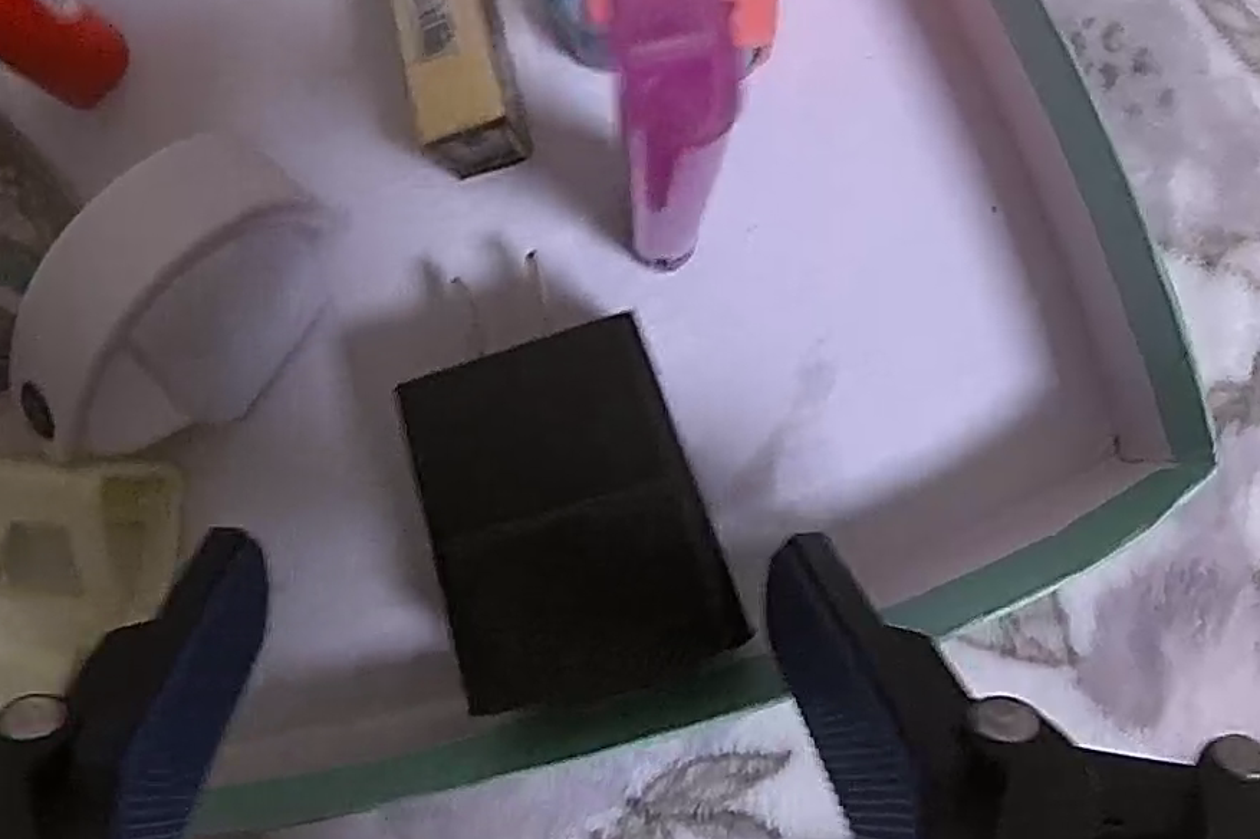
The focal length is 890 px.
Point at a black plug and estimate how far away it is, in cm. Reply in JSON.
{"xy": [584, 582], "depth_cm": 11.8}
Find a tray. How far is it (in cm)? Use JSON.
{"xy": [960, 374], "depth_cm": 14.1}
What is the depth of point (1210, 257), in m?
0.136
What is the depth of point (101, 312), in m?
0.119
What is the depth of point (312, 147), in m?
0.167
